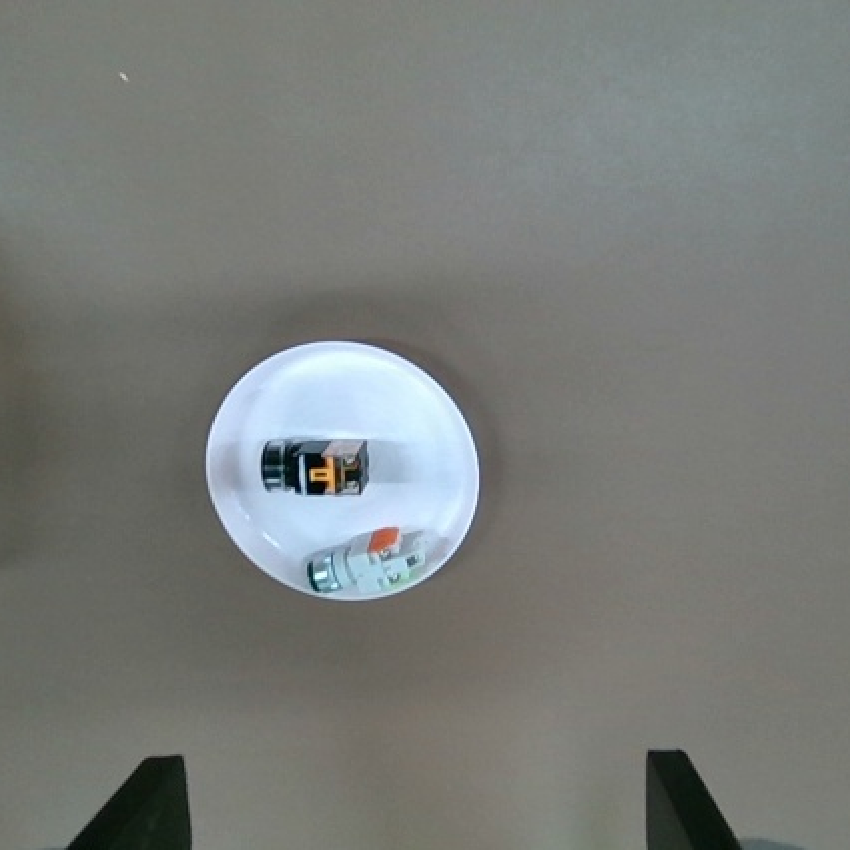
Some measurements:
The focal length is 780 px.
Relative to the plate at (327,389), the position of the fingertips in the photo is lower.
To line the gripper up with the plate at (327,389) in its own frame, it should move 78 millimetres to the left and 81 millimetres up.
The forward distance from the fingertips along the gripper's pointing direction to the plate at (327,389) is 362 millimetres.
